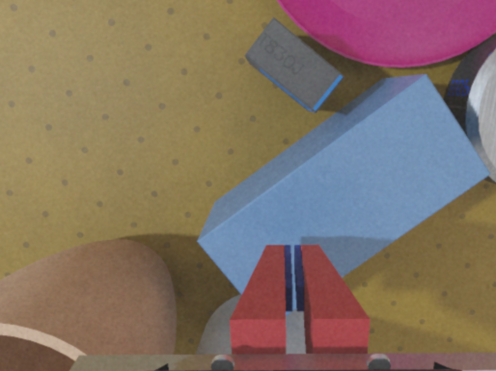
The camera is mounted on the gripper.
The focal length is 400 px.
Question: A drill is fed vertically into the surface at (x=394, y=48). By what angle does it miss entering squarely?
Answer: 21°.

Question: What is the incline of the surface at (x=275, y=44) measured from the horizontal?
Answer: 0°.

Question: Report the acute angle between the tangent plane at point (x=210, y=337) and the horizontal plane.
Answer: 86°.

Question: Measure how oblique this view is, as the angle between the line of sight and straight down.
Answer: 14°.

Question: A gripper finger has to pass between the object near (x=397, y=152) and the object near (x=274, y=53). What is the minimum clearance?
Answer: 12 mm.

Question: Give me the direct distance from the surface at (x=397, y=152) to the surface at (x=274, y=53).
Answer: 64 mm.

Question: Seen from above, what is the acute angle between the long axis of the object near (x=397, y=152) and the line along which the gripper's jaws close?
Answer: 36°.

